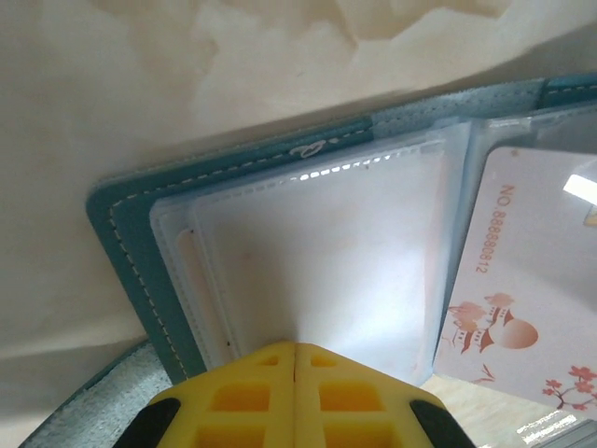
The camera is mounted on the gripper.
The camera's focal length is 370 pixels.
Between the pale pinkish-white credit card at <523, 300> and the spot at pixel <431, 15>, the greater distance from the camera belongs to the pale pinkish-white credit card at <523, 300>.
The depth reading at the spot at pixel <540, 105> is 9.0 cm.
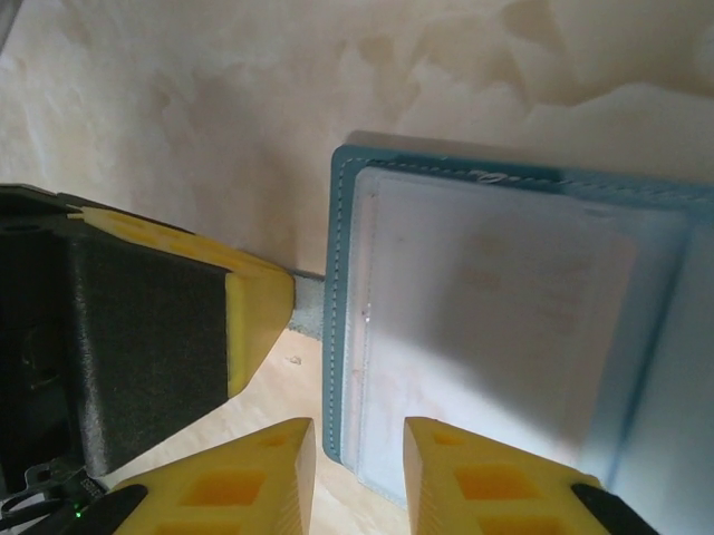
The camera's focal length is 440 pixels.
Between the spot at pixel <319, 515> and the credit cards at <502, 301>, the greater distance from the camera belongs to the spot at pixel <319, 515>.
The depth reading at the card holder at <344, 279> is 12.6 cm.
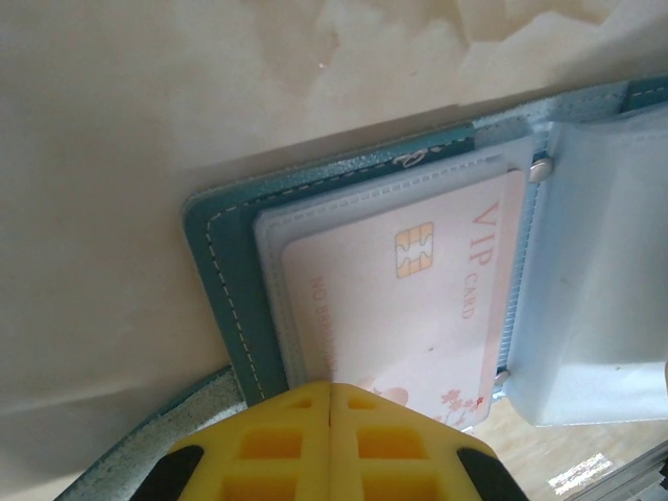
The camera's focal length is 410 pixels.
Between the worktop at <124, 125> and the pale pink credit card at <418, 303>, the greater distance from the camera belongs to the pale pink credit card.
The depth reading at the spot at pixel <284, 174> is 7.2 cm.
